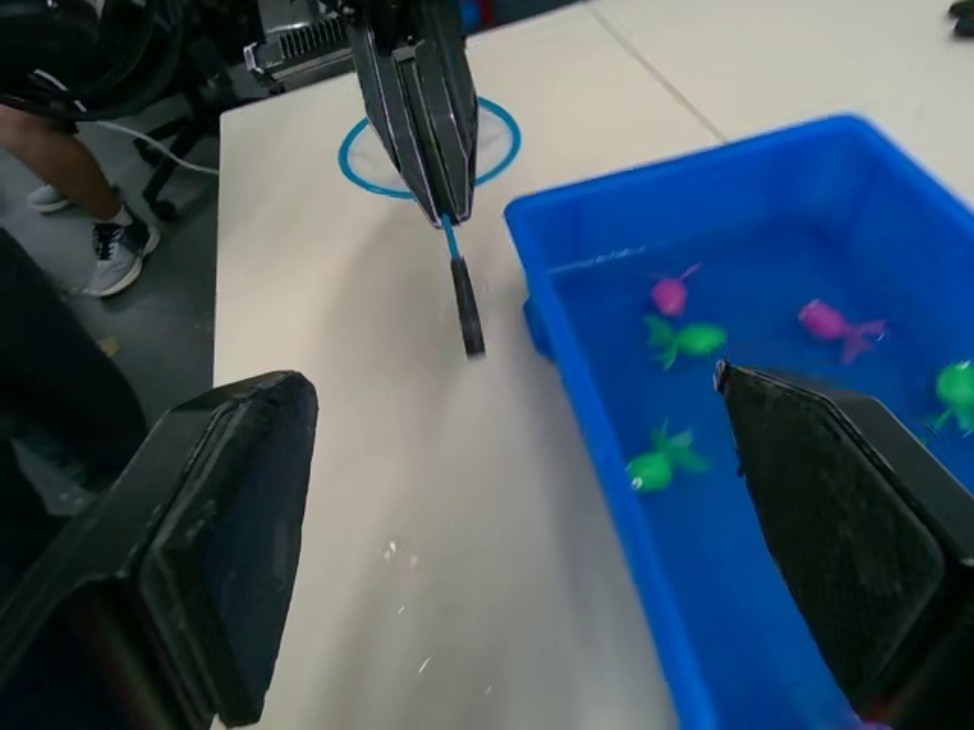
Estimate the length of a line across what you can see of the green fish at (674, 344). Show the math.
True span: about 3.4 cm
Edges: (648, 340), (714, 351)
Apparent span = sqrt((714 - 648)^2 + (351 - 340)^2) = 67 px
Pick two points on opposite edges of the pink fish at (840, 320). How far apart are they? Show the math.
True span: about 3.4 cm
Edges: (818, 299), (870, 348)
Apparent span = sqrt((870 - 818)^2 + (348 - 299)^2) = 71 px
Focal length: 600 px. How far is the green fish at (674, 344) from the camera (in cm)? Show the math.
Distance from the camera = focal length * true span / apparent span = 600 * 3.4 / 67 = 30.4 cm
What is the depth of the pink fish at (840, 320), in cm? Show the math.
Distance from the camera = focal length * true span / apparent span = 600 * 3.4 / 71 = 28.7 cm
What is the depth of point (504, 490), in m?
0.296
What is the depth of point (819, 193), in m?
0.343
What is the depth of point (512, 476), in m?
0.300
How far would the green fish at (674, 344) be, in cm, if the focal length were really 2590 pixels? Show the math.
Distance from the camera = focal length * true span / apparent span = 2590 * 3.4 / 67 = 131.4 cm
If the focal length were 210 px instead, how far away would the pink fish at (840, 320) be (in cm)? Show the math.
Distance from the camera = focal length * true span / apparent span = 210 * 3.4 / 71 = 10.1 cm
